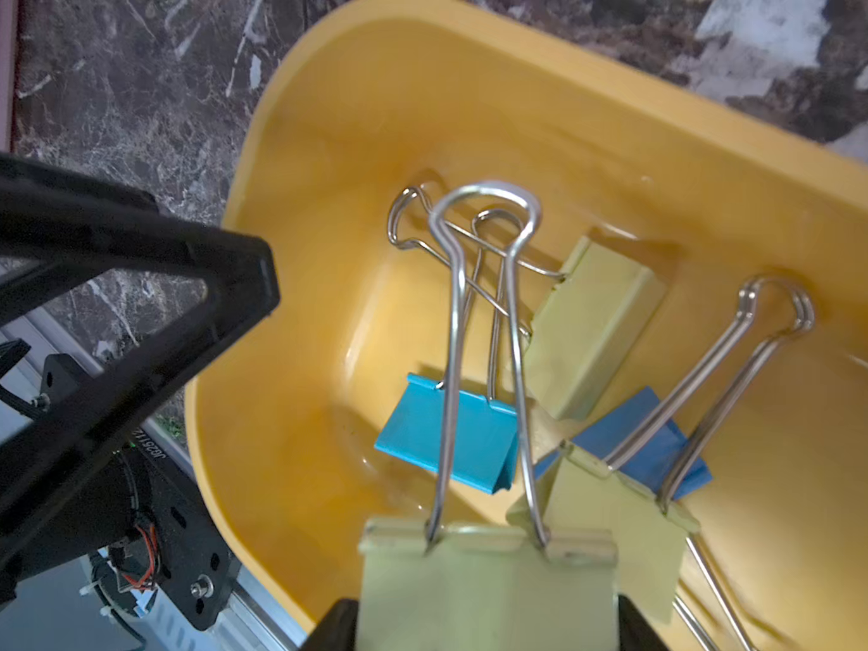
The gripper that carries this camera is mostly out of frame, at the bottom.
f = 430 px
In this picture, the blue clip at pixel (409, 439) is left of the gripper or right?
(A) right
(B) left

(B)

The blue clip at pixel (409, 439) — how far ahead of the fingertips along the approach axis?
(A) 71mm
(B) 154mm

(A)

